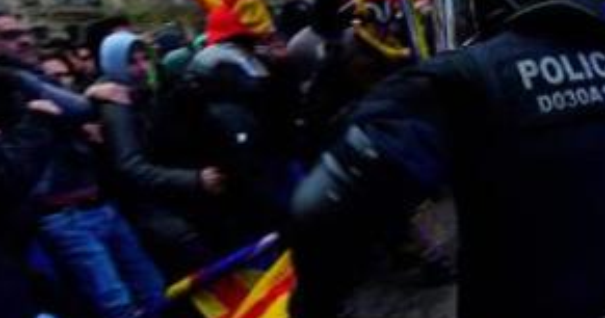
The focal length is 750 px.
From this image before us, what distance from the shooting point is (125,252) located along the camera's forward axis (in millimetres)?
4180

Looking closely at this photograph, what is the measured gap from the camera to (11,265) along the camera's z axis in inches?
107

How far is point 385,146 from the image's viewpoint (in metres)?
1.31

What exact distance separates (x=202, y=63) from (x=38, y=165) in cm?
156

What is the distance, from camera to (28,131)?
303 centimetres

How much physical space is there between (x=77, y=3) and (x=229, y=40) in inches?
1908

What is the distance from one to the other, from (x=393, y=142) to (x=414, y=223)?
3883 mm

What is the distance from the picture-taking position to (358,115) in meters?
1.39

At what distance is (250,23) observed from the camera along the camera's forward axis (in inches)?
188

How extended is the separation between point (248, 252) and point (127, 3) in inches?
2063

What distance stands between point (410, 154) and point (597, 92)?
46 cm

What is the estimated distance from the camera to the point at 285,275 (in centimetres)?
416

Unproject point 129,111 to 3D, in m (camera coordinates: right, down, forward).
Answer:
(-0.90, -0.26, 4.36)

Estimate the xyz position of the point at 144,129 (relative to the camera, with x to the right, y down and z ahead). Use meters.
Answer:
(-0.88, -0.17, 4.64)

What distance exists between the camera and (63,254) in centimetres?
388

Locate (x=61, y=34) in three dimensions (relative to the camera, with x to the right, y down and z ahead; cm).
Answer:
(-215, -115, 755)

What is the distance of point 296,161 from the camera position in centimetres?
491

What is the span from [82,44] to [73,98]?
152 inches
